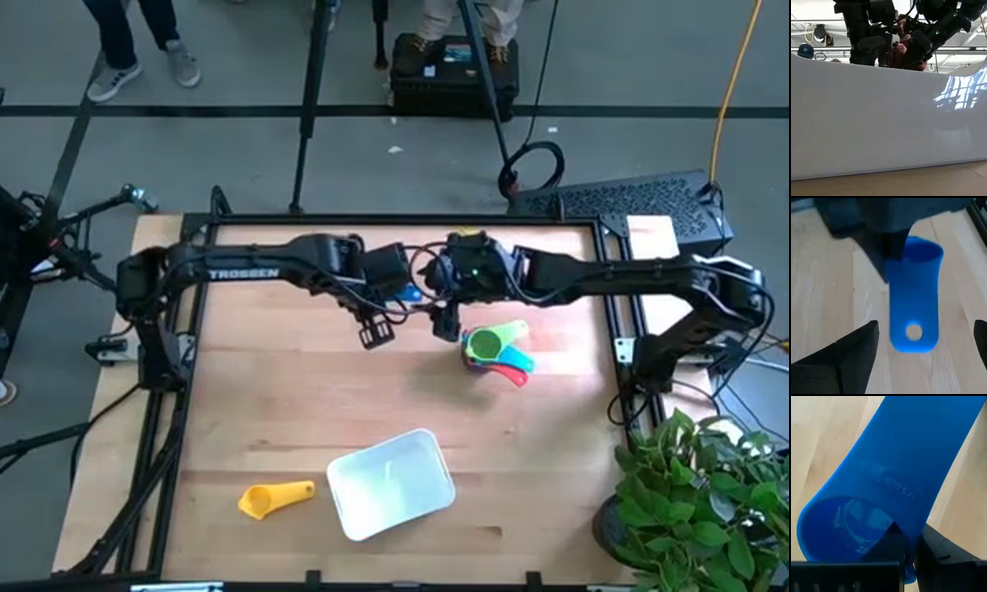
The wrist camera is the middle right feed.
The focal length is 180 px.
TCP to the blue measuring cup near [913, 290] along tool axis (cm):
3.1
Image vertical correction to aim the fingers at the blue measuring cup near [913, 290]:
up
